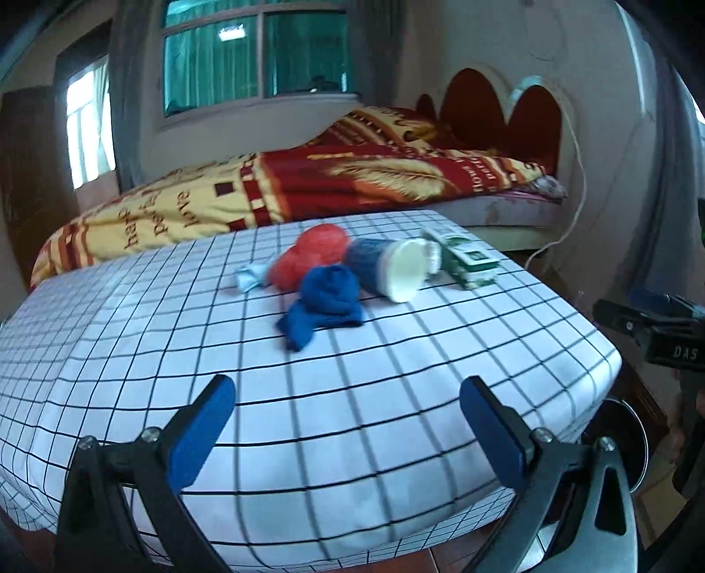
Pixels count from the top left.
What distance separates the point at (x=312, y=280) from the camera? 0.267 m
Which is the more distant of the point at (x=564, y=257) and the point at (x=160, y=239)? The point at (x=564, y=257)
Give the depth of the point at (x=541, y=258) relative to the camera. 0.919 m
Between the point at (x=564, y=257) and the point at (x=326, y=522), what's the distance? 1.243 m
Compare the depth of the point at (x=326, y=522) and the point at (x=296, y=458). Which is farther? The point at (x=296, y=458)
The point at (x=312, y=280) is how far from the point at (x=160, y=239)? 0.474 m
Checking: how far is the point at (x=490, y=251) from my camera right now? 0.411 m
Estimate the real-world distance between the point at (x=541, y=258) and the point at (x=490, y=251). 0.780 m
